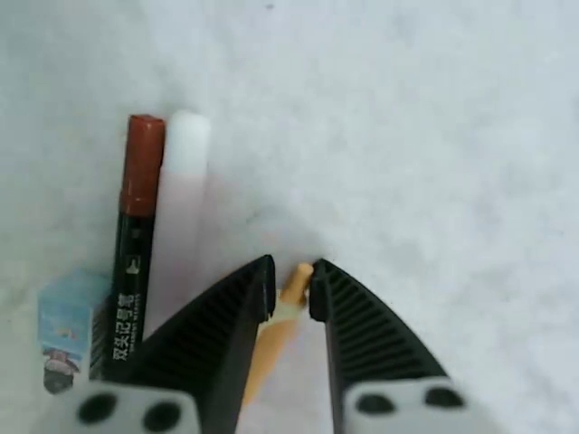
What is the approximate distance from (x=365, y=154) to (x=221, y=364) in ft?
0.234

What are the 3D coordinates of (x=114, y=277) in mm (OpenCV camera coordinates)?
(-58, 19, 131)

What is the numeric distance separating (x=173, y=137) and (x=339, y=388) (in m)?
0.080

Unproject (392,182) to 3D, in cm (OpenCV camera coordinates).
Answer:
(2.9, -1.1, 12.5)

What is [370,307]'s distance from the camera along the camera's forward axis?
4.28 inches

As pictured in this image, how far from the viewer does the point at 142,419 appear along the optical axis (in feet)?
0.243

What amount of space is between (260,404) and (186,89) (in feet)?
0.386

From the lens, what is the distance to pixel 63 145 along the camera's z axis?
128 millimetres

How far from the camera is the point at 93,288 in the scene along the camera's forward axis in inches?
5.28

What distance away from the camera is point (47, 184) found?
0.132 metres

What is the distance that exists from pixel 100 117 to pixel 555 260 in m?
0.149

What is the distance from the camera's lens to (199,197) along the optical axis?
0.127 meters

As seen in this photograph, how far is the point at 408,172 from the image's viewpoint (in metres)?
0.124

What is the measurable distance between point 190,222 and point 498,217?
9.5 cm

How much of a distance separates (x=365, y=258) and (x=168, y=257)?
6.3 centimetres

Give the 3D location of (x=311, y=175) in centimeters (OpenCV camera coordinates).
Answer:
(0.4, -1.3, 12.6)

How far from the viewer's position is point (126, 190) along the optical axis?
0.123 metres

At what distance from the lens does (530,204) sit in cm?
12.4
